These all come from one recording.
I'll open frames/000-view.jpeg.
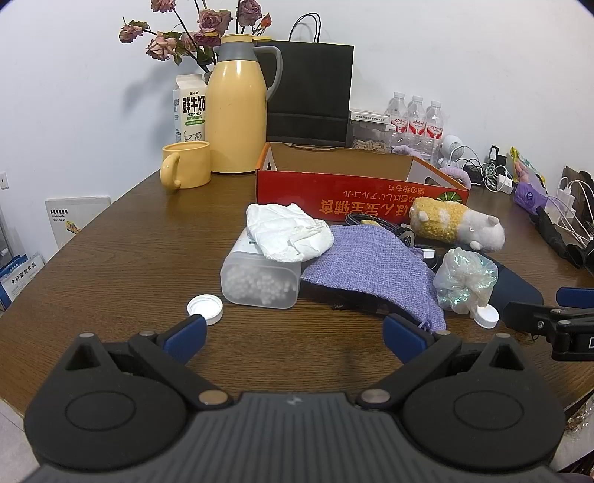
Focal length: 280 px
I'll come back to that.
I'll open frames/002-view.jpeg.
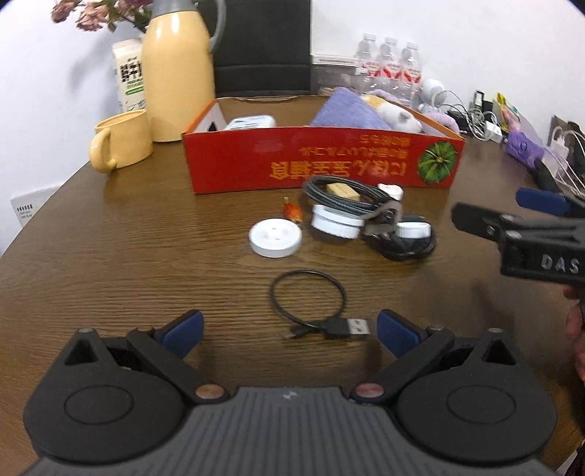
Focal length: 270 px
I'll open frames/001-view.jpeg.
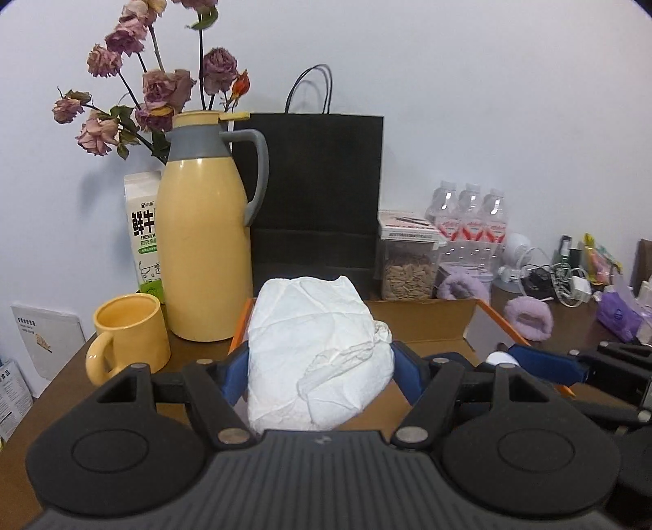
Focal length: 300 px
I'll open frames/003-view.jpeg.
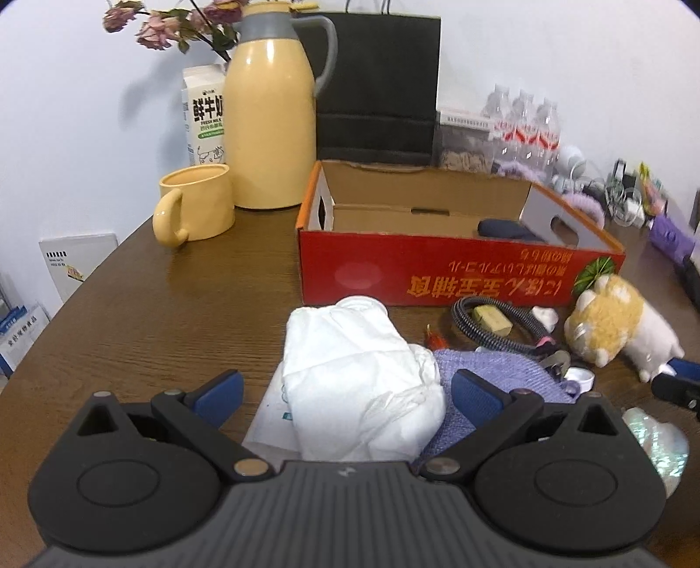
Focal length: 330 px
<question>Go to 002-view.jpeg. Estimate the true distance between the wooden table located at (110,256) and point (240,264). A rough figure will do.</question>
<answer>~123 mm</answer>
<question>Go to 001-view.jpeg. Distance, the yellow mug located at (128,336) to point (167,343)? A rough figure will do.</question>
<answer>roughly 68 mm</answer>
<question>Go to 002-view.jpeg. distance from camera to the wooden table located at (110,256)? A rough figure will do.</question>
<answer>The camera is 204 mm from the wooden table located at (110,256).</answer>
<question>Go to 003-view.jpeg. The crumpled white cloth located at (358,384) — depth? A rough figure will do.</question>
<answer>141 mm from the camera.</answer>
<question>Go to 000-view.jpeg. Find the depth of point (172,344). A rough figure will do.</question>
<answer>About 101 mm.</answer>
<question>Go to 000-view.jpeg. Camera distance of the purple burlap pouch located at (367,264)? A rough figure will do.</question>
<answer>Around 224 mm.</answer>
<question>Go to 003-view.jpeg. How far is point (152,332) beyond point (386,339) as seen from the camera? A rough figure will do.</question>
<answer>By about 63 mm.</answer>
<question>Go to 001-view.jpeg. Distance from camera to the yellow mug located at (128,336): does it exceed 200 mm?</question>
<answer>yes</answer>
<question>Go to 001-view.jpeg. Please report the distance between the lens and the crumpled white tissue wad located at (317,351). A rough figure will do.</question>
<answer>Approximately 128 mm.</answer>
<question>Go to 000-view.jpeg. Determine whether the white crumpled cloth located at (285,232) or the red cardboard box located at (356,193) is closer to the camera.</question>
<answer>The white crumpled cloth, I think.</answer>
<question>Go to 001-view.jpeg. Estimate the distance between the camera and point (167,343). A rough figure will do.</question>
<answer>Roughly 348 mm from the viewpoint.</answer>
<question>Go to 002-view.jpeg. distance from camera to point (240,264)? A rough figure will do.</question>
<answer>200 mm from the camera.</answer>
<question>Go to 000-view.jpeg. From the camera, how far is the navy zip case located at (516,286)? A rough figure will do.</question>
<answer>Close to 226 mm.</answer>
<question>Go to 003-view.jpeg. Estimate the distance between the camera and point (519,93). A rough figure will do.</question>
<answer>Around 537 mm.</answer>
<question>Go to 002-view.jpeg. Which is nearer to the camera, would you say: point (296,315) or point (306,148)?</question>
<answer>Point (296,315) is nearer.</answer>
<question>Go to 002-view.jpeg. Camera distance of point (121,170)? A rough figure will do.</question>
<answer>Somewhere near 352 mm.</answer>
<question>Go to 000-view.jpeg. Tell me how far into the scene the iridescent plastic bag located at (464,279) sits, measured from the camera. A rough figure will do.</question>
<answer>Estimated at 206 mm.</answer>
